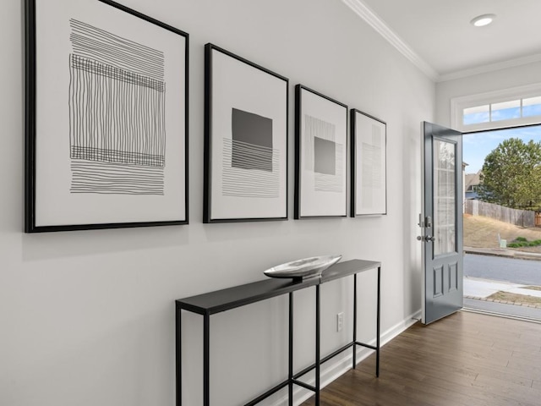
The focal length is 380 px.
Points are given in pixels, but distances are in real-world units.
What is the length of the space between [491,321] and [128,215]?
388 cm

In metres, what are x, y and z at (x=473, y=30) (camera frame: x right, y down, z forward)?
(1.80, -1.53, 3.35)

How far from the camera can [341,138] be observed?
2.64m

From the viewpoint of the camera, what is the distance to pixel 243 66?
6.07ft

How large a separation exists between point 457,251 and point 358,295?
77.0 inches

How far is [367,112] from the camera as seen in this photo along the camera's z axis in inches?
119

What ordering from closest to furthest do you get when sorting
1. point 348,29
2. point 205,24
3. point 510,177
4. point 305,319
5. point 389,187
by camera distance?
point 205,24 → point 305,319 → point 348,29 → point 389,187 → point 510,177

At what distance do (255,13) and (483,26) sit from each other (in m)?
2.38

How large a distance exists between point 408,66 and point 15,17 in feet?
11.6

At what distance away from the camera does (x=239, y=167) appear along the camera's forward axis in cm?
184

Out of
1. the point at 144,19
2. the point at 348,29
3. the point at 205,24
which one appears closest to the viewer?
the point at 144,19

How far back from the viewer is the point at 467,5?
2910mm

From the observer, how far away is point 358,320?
9.50 ft

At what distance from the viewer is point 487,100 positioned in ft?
14.0

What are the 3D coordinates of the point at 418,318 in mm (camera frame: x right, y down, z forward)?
(1523, 1191, 3895)

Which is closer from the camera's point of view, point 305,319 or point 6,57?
point 6,57

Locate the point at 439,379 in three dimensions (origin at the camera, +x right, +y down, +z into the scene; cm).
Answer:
(114, 119, 254)

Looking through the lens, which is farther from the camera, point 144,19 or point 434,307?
point 434,307

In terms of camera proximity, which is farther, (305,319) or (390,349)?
(390,349)

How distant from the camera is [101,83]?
4.28ft

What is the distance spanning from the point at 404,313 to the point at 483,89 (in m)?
2.67

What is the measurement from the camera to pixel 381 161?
3166 mm

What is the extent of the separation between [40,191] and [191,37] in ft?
3.01
